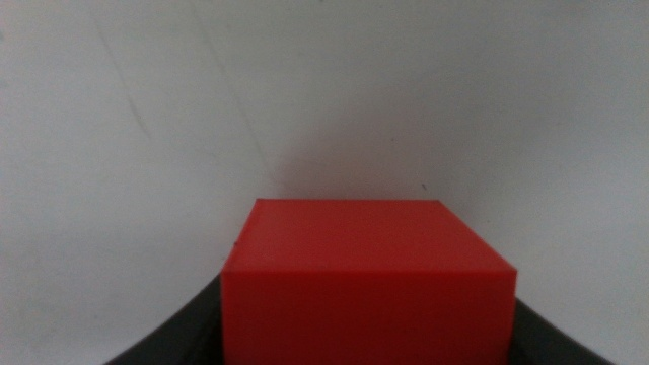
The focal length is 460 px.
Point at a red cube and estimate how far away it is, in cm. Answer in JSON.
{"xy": [366, 282], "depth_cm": 8.4}
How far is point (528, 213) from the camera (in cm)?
14.4
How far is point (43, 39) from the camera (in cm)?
12.1
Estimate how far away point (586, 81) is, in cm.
13.6
